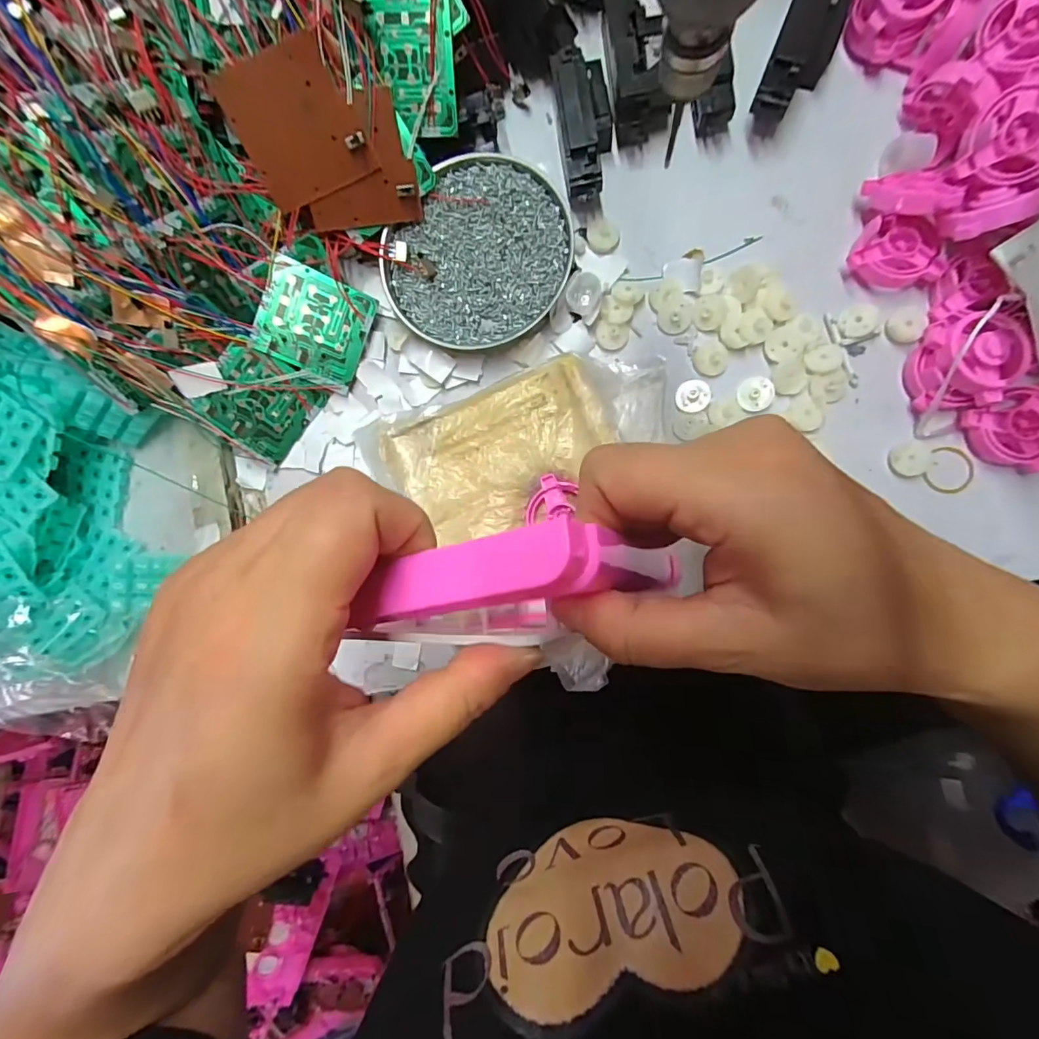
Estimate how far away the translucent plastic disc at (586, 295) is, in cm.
34.4
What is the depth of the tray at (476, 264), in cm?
35.1
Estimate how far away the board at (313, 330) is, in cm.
35.4
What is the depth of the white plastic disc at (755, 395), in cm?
33.1
